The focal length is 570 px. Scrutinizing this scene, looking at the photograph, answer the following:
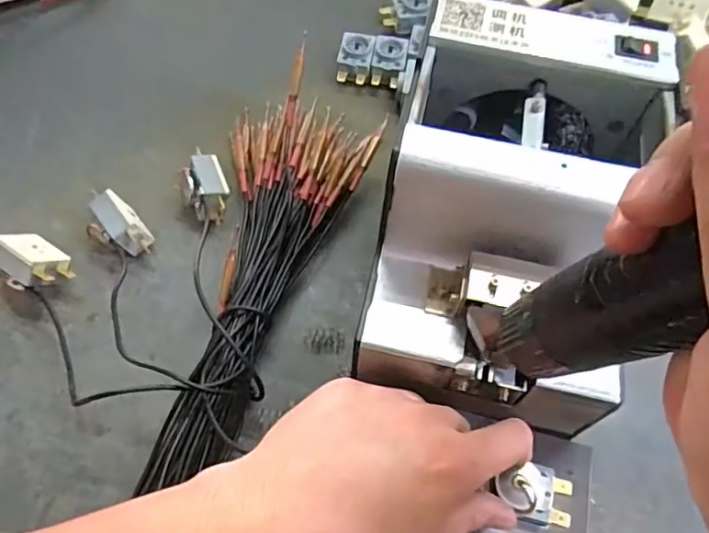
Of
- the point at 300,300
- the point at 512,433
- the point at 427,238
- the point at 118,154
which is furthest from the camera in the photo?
the point at 118,154

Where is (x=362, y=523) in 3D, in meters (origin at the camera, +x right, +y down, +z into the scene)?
(0.003, 0.097, 0.215)

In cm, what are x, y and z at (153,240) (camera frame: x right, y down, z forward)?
(-13.4, -1.7, 37.7)

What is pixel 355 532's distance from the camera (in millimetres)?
213

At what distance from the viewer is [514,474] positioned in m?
0.279

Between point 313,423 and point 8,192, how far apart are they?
294mm

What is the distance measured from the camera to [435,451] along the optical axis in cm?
23.2

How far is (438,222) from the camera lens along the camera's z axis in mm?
274

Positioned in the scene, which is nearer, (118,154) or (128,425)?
(128,425)

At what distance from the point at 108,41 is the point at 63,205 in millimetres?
164

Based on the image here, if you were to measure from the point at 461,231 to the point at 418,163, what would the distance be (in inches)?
1.96

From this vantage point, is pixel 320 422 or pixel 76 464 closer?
pixel 320 422

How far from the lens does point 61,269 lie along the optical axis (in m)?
0.348

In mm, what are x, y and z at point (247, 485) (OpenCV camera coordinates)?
(-40, 83, 214)

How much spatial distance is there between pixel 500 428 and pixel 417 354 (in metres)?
0.050

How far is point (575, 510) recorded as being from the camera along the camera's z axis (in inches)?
11.29

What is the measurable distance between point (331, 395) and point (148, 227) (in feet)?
0.659

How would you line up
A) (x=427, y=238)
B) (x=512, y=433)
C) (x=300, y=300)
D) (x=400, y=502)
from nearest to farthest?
(x=400, y=502) < (x=512, y=433) < (x=427, y=238) < (x=300, y=300)

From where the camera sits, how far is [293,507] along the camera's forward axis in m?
0.208

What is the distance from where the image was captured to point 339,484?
0.215 meters

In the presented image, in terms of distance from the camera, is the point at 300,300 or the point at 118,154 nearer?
the point at 300,300

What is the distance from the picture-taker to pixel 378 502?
0.218 m

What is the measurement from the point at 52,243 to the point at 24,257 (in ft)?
0.124
